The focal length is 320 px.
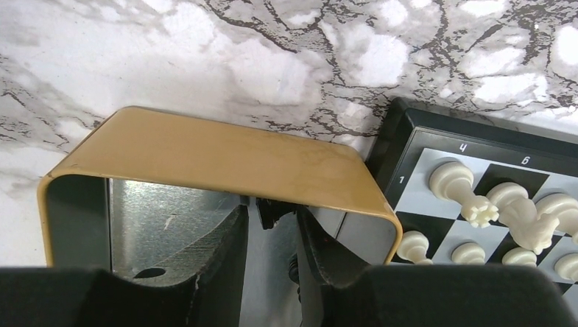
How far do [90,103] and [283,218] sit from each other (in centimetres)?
9.8

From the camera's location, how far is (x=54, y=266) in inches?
4.12

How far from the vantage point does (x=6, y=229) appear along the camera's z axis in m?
0.155

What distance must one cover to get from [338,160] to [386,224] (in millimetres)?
33

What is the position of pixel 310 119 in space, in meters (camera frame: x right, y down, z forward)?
(0.009, -0.019, 0.139)

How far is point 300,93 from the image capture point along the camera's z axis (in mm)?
134

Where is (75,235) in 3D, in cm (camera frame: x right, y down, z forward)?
(-8.1, 2.7, 11.8)

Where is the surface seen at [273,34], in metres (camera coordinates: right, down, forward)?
(-0.006, -0.049, 0.122)

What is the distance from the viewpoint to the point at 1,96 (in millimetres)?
124

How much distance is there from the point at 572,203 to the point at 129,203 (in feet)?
0.668

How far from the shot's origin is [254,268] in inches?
6.93

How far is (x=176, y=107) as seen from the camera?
13.2 cm

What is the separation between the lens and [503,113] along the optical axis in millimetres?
145

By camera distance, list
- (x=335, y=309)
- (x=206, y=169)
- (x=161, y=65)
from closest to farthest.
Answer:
(x=335, y=309), (x=206, y=169), (x=161, y=65)

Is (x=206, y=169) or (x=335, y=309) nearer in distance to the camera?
(x=335, y=309)

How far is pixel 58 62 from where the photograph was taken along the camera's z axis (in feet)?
0.394

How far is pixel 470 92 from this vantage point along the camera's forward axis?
0.139 meters

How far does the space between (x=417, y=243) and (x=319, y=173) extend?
0.069 m

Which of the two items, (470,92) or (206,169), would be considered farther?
(470,92)

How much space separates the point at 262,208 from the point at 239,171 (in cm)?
5.0

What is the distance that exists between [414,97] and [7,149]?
17.6 centimetres

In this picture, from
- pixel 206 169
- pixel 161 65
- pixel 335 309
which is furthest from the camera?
pixel 161 65
